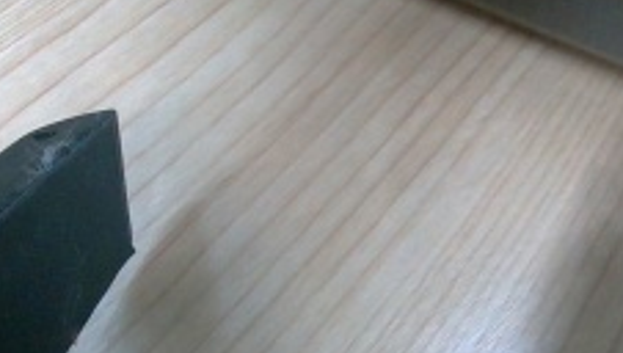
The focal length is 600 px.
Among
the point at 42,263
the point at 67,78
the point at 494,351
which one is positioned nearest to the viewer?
the point at 42,263

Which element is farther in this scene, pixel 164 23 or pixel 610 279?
pixel 164 23

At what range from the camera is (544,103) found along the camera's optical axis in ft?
0.38

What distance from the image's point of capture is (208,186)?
11.2cm

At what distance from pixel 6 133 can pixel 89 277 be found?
0.159 feet

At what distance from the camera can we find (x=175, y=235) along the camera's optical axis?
10.9 centimetres

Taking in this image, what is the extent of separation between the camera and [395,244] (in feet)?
0.35

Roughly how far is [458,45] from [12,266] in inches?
3.56

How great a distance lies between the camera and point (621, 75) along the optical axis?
0.12 metres

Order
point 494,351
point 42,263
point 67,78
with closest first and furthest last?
point 42,263, point 494,351, point 67,78

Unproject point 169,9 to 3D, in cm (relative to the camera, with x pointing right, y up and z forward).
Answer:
(-3.0, 3.5, 12.6)

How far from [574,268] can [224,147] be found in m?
0.07

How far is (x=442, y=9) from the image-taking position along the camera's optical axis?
4.91 inches

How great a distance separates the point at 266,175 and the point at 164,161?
0.02 metres

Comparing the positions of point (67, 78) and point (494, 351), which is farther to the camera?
point (67, 78)

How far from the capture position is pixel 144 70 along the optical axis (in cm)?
12.1

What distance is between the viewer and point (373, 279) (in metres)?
0.10

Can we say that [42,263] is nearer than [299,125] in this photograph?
Yes

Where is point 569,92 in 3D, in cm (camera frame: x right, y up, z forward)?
(5.2, 1.7, 11.7)

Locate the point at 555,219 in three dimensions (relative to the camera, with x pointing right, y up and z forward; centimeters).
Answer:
(4.5, -0.8, 10.8)

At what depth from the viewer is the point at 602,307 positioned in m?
0.10
